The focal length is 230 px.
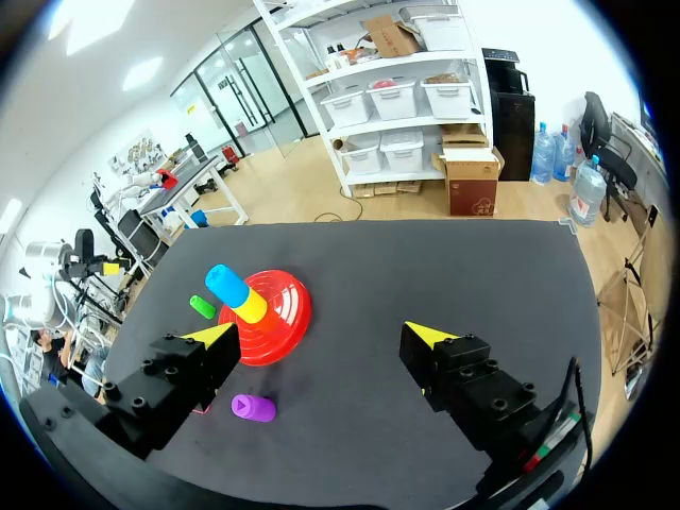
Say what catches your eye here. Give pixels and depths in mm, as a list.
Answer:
- green cylinder (200, 306): 374 mm

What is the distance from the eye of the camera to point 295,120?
11.765ft

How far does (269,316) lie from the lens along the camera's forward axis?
1.063 ft

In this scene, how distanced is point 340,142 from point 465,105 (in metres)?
0.99

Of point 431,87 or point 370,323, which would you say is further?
point 431,87

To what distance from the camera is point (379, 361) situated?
0.25 m

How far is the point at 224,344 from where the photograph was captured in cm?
8.9

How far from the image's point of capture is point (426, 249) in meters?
0.33

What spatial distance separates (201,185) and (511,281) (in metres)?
4.34

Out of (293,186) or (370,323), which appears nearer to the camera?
(370,323)

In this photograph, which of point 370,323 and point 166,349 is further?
point 370,323

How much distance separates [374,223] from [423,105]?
4.390 feet

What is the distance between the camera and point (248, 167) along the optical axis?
3.46m

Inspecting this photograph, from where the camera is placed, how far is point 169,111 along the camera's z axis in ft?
11.48

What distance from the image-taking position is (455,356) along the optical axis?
0.06 metres

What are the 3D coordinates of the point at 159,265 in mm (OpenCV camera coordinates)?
(-631, 63, 672)

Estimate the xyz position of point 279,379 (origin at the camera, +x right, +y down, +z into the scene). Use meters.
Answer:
(-0.067, 0.185, 0.272)

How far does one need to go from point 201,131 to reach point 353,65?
4.51m
